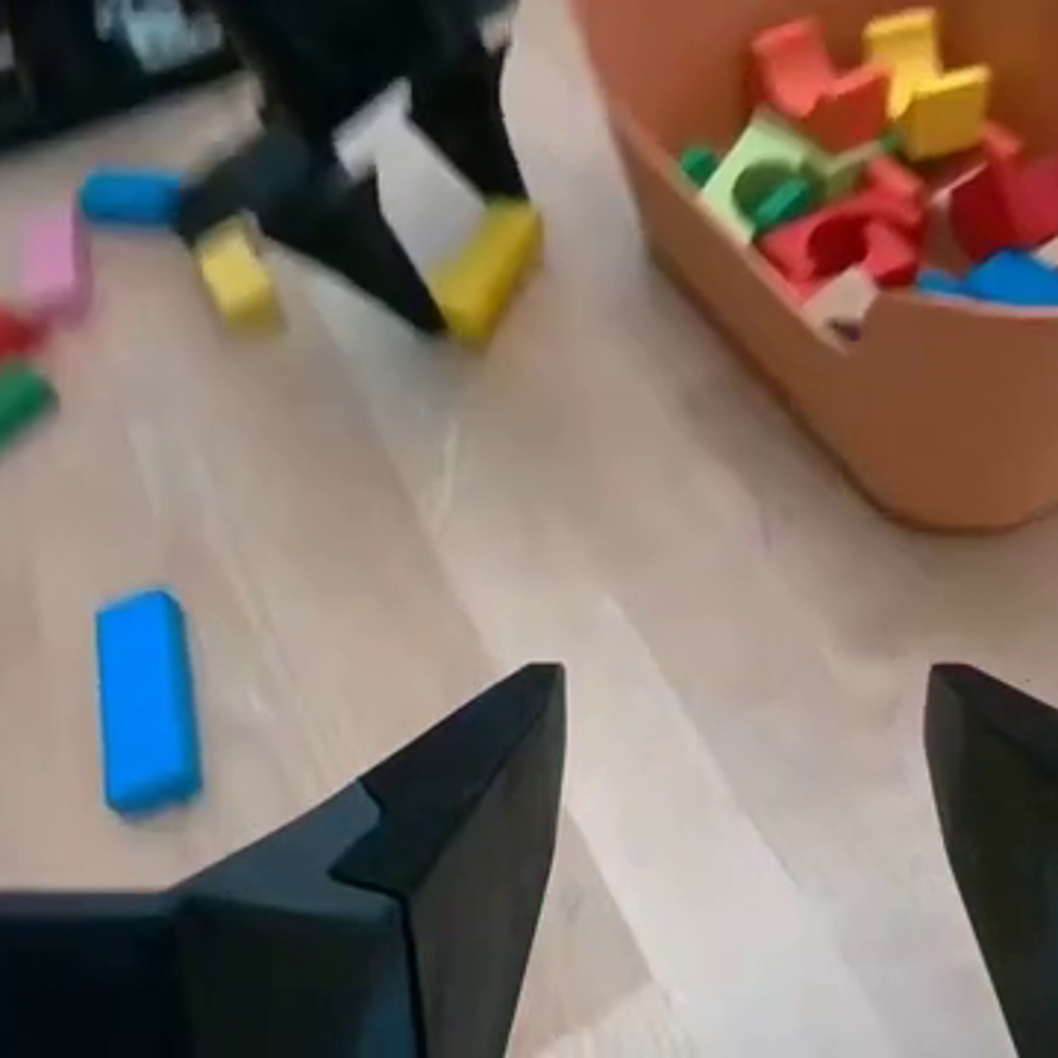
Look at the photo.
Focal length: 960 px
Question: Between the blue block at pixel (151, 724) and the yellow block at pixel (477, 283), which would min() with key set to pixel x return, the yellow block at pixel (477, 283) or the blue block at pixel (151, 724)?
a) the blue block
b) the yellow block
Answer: a

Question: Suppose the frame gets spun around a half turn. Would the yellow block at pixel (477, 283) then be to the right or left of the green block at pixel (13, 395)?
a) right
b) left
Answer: b

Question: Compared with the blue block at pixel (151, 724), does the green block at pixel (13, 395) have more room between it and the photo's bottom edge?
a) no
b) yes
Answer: b

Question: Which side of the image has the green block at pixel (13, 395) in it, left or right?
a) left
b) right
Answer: a

